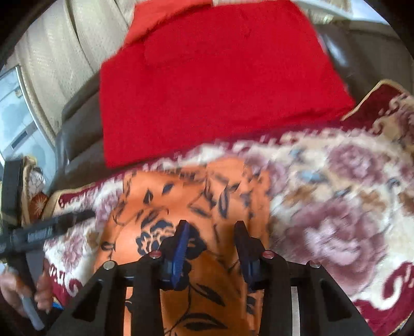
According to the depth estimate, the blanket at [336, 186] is 17.3 centimetres from the camera.
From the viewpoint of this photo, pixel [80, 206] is 41.7 centimetres away.
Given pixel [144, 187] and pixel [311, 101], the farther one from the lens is pixel [311, 101].
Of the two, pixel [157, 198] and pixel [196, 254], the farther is pixel [157, 198].
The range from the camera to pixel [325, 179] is 18.9 centimetres.
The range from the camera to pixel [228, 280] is 9.8 centimetres.
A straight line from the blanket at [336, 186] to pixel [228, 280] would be 19.4 centimetres long.
